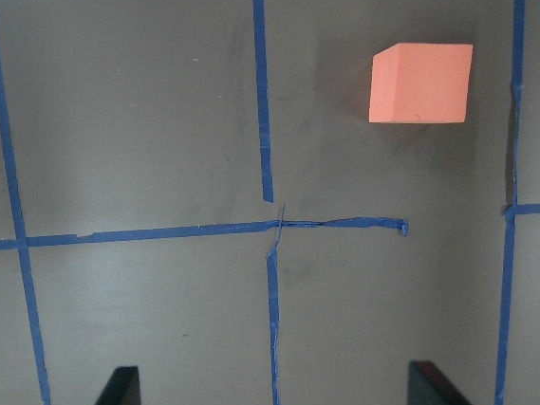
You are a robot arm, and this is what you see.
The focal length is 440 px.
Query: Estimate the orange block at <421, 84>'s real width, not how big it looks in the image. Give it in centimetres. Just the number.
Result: 8.1
